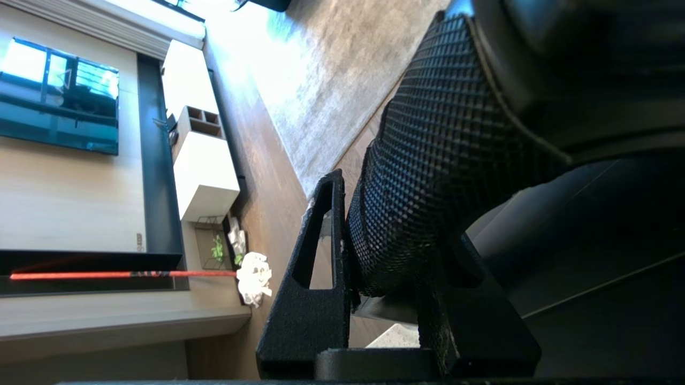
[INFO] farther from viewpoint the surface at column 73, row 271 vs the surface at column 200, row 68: surface at column 200, row 68
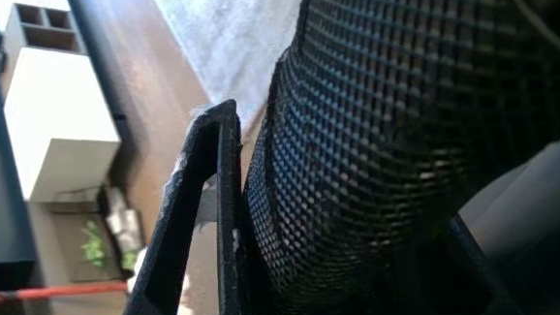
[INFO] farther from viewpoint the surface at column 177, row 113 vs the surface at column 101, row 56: surface at column 101, row 56
